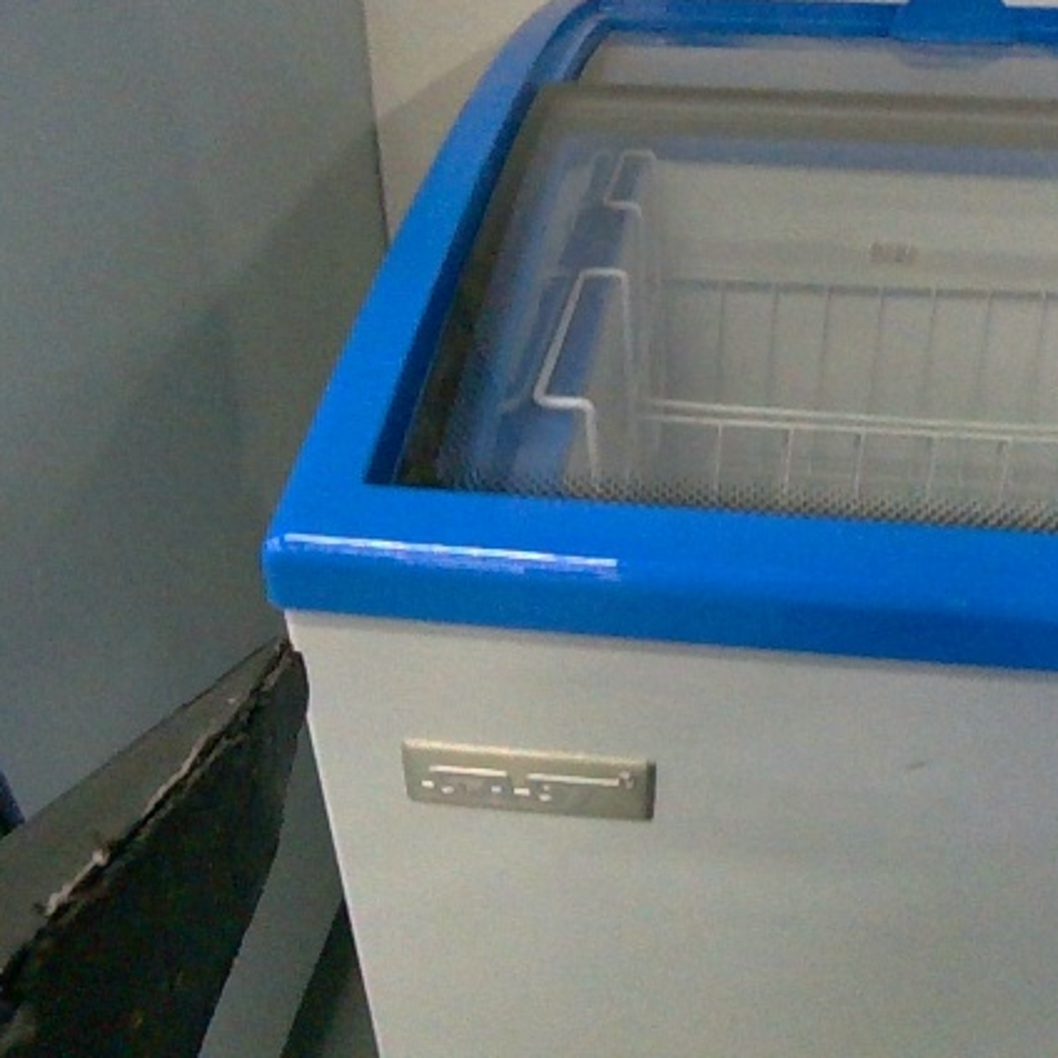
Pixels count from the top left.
So how long's the small metal nameplate? In inches, please. 3 inches.
